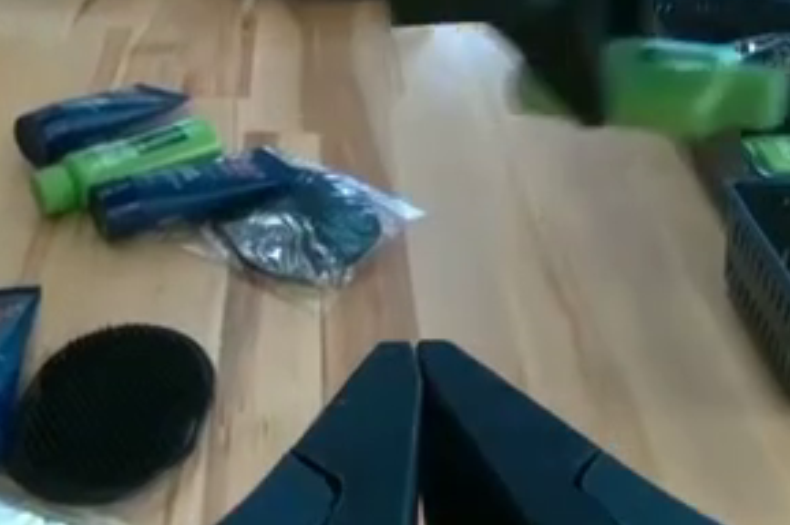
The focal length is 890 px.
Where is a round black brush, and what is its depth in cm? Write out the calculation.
Location: (121, 392)
Edge pixels: (23, 396), (197, 433)
Span in the image = sqrt((197 - 23)^2 + (433 - 396)^2) = 178 px
True span: about 7.1 cm
Depth = focal length * true span / span in the image = 890 * 7.1 / 178 = 35.5 cm
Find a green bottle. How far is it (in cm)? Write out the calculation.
Location: (176, 146)
Edge pixels: (37, 194), (214, 128)
Span in the image = sqrt((214 - 37)^2 + (194 - 128)^2) = 189 px
True span: about 9.9 cm
Depth = focal length * true span / span in the image = 890 * 9.9 / 189 = 46.6 cm
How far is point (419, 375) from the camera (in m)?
0.094
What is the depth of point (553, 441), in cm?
7.7
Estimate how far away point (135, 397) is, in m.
0.355
